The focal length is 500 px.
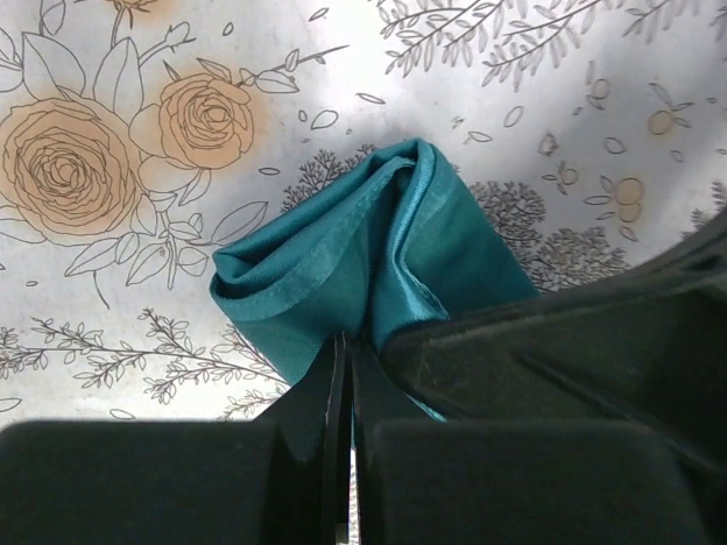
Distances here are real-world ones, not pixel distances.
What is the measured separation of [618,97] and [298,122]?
103 mm

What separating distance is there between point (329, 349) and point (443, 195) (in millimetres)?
55

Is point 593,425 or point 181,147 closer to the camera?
point 593,425

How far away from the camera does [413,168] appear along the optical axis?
14.5 centimetres

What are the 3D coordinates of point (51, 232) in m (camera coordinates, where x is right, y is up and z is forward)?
(-0.091, 0.012, 0.143)

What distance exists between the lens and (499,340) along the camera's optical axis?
0.416 feet

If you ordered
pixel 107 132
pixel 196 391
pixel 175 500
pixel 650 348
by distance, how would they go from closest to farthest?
pixel 175 500 → pixel 650 348 → pixel 107 132 → pixel 196 391

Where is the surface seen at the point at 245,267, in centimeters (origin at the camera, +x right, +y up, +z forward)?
(-3.5, 0.2, 14.9)

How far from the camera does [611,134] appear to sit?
0.17 meters

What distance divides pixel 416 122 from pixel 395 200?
0.03 metres

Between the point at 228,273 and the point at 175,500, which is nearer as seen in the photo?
the point at 175,500

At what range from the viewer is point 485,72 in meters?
0.15

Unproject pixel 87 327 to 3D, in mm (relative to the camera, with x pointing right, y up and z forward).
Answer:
(-87, -17, 155)

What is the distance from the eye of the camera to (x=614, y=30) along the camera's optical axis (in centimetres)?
15.5

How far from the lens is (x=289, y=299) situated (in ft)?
0.45

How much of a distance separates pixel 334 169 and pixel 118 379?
0.323 feet

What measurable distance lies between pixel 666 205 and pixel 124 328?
0.626 feet

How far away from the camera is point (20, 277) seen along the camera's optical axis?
0.478ft

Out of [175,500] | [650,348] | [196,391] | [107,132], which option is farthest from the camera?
[196,391]

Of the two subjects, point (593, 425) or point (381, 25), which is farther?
point (381, 25)

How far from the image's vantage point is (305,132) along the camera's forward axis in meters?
0.15

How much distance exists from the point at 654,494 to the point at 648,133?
6.69 inches

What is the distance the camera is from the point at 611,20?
154 mm
